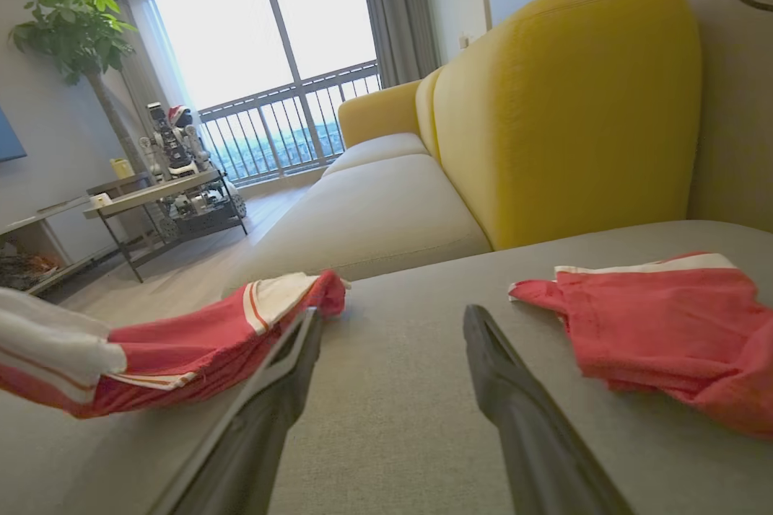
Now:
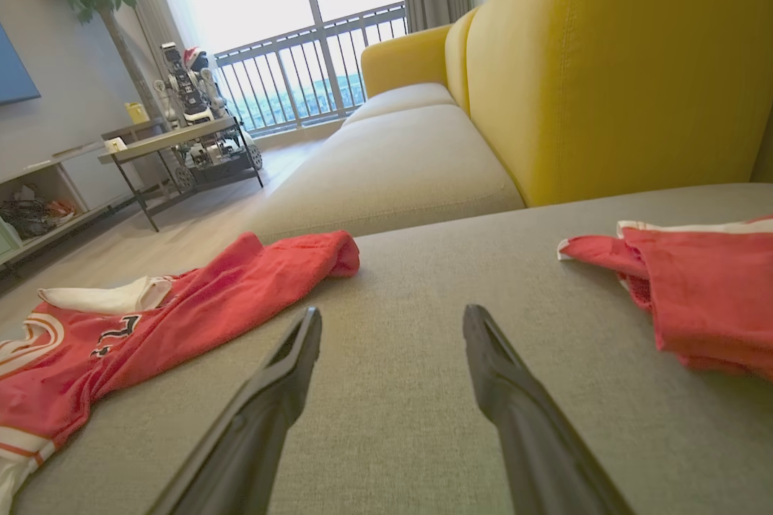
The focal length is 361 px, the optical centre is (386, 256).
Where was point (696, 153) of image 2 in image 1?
[634, 196]
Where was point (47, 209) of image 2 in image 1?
[29, 264]
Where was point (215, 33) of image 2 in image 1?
[201, 91]
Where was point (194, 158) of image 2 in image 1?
[178, 209]
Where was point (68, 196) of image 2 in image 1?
[52, 251]
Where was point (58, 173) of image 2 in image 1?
[42, 229]
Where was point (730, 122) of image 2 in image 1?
[660, 168]
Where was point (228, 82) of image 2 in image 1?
[212, 136]
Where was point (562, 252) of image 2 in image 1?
[510, 294]
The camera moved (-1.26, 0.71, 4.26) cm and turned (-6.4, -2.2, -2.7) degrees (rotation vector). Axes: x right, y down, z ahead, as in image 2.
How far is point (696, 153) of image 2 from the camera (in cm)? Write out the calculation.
Match in image 1: (634, 196)
Lens distortion: too large to triangulate
Depth: about 45.6 cm
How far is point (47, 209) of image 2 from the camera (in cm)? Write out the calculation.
Match in image 1: (29, 264)
Lens distortion: too large to triangulate
Depth: about 200.5 cm
